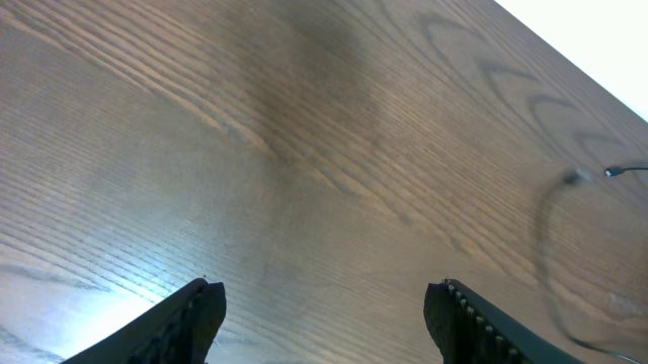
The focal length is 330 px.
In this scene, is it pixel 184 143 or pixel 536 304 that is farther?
pixel 536 304

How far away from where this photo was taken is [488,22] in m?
0.462

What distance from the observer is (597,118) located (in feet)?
1.711

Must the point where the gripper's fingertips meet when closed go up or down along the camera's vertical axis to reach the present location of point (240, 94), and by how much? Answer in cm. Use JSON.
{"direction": "up", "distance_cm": 12.7}

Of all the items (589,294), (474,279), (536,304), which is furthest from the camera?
(589,294)

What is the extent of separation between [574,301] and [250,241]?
18.93 inches

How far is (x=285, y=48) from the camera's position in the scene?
0.366 metres

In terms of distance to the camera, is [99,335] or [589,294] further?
[589,294]

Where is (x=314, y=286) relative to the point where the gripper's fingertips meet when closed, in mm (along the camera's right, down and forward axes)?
(-12, 80, 265)

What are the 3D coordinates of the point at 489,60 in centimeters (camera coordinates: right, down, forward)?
(22.9, -17.2, 45.8)

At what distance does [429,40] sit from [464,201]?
0.706 ft

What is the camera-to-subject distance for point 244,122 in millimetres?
348

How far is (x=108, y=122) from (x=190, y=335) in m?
0.299

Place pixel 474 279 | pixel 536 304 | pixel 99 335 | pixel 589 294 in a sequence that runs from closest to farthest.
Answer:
pixel 99 335
pixel 474 279
pixel 536 304
pixel 589 294

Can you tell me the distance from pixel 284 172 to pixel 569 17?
0.446 meters

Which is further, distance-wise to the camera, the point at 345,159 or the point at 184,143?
the point at 345,159

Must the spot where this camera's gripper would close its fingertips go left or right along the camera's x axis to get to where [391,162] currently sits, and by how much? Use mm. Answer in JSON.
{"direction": "right", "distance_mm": 80}

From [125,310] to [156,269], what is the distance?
0.045 m

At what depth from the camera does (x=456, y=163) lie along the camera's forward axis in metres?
0.429

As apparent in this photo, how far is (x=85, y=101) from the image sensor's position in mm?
303

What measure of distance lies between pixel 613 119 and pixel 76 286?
0.761 meters

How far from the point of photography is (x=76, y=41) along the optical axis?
0.997ft

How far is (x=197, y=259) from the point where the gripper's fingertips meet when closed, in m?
0.266

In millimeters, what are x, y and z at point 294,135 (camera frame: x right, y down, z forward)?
(-35, -52, 363)

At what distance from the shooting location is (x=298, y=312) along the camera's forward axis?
35.3cm

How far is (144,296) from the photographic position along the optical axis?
30.9 centimetres

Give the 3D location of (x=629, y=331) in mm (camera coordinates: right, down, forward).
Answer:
(476, 234, 513)
